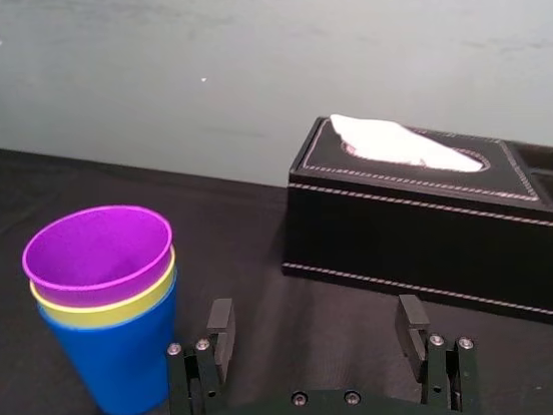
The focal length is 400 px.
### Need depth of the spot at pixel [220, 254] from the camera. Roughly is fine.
0.35 metres

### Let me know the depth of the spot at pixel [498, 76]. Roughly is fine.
0.56 metres

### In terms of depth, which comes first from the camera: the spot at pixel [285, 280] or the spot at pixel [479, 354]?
The spot at pixel [479, 354]

